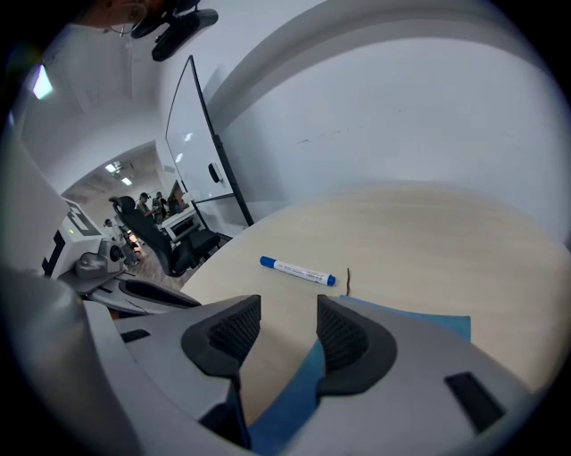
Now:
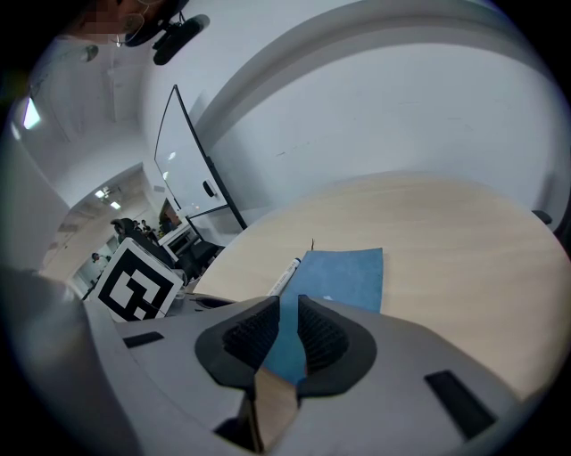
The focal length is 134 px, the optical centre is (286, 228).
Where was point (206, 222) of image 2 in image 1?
[213, 208]
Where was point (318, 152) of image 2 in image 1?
[350, 144]
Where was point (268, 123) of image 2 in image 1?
[292, 104]
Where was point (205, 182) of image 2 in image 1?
[211, 165]
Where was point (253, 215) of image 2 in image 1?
[263, 208]
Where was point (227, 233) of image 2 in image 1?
[234, 224]
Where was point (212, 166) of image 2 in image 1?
[221, 148]
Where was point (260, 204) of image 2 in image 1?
[273, 197]
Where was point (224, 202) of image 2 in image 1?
[230, 190]
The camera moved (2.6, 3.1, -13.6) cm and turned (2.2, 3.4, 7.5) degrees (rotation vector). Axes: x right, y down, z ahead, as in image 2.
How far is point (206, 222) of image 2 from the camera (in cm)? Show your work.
In image 1: (213, 208)
Lens distortion: too large to triangulate
Depth ≈ 217.4 cm
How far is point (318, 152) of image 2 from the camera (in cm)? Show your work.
In image 1: (350, 144)
Lens distortion: too large to triangulate
Depth ≈ 69.6 cm
